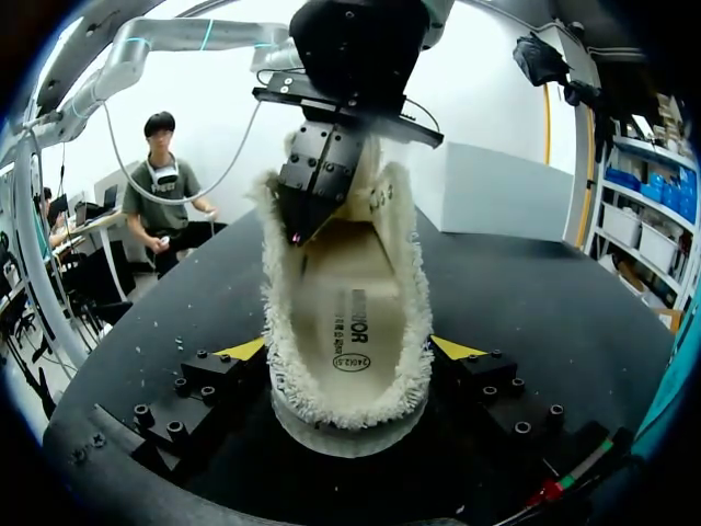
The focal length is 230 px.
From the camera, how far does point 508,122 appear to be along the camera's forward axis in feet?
4.010

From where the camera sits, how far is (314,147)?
13.3 cm

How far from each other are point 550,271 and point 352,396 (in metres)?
0.298

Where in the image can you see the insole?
[345, 297]

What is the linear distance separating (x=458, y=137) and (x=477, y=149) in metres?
1.351

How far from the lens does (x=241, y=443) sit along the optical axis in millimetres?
73

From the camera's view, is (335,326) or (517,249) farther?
(517,249)

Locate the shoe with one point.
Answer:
(345, 330)

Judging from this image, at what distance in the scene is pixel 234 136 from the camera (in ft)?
4.177

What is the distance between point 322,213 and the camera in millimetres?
139

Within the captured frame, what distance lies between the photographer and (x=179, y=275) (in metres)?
0.214

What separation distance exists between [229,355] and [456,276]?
207 millimetres

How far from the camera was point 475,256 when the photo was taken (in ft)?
0.849

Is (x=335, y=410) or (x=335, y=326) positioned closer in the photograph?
(x=335, y=410)

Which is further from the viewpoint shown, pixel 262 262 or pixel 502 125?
pixel 502 125

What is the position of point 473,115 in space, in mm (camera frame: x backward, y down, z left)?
(-1234, -1018, -863)

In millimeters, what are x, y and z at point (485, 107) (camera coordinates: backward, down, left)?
(-1197, -1099, -971)

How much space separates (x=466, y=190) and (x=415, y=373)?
0.318 metres

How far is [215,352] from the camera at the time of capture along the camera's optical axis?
0.123m
